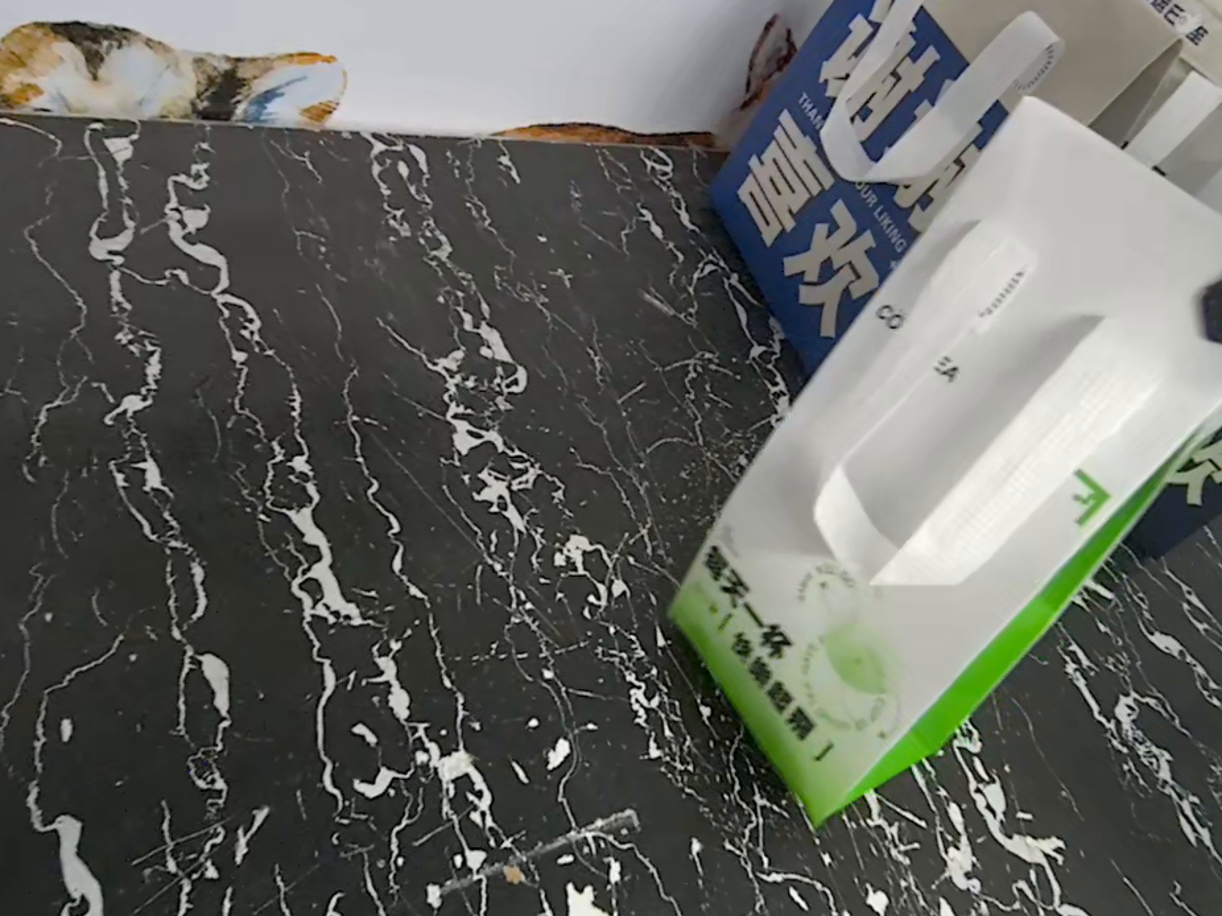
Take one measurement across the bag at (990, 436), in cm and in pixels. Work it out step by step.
Actual size: about 27.0 cm
Endpoints: (761, 745), (1176, 188)
Size in pixels = sqrt((1176 - 761)^2 + (745 - 188)^2) = 695 px
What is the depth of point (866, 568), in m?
0.346
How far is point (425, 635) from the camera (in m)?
0.405
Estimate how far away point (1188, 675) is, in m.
0.598
